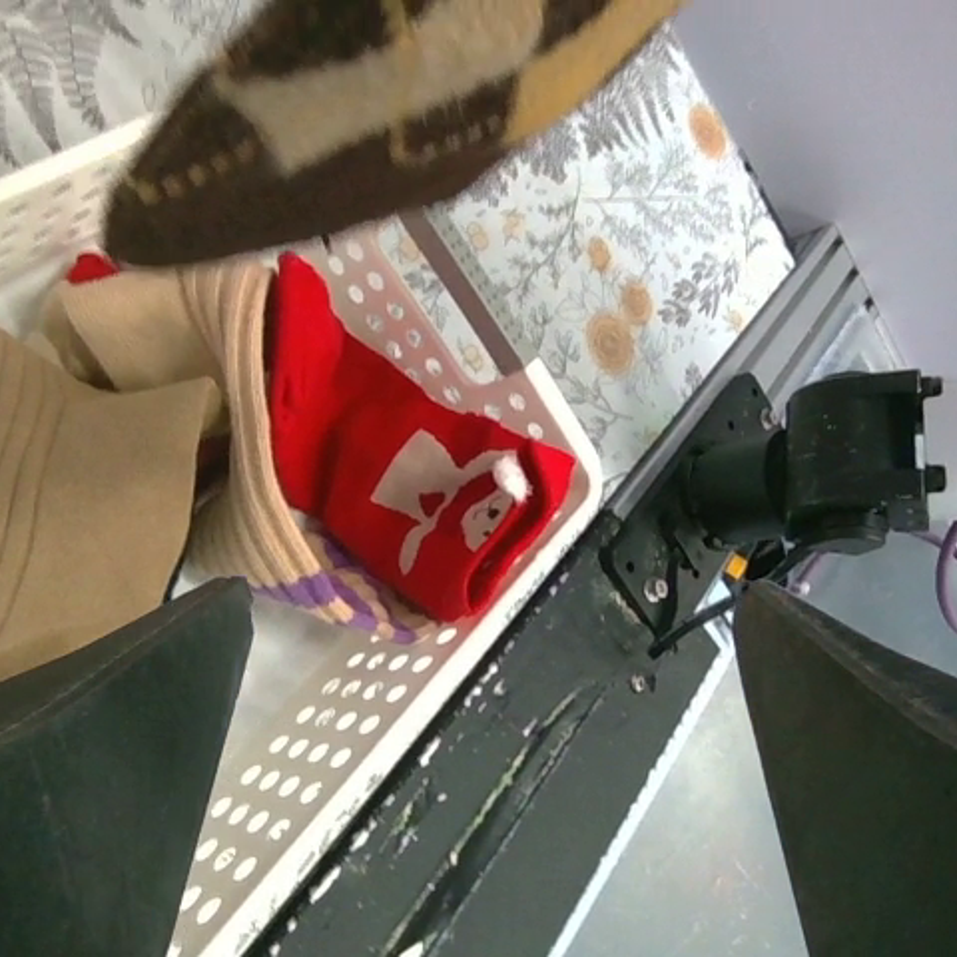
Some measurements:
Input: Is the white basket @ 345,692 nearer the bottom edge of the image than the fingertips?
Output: yes
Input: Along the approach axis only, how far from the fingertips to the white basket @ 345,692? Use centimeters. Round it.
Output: 7
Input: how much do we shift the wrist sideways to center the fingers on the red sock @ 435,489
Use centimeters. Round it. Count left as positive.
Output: 3
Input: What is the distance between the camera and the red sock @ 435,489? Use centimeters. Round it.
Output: 35
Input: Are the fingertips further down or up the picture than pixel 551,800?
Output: up
